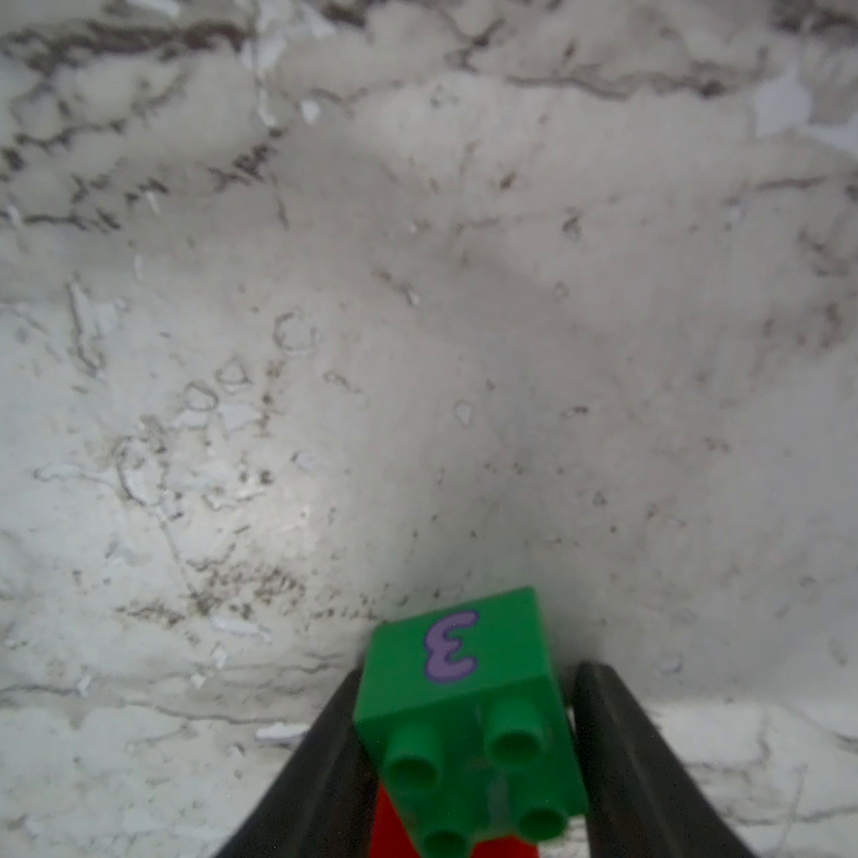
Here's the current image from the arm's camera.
How far does the camera sit from the small green lego brick seen at x=462, y=725? Give it in inches.
3.0 inches
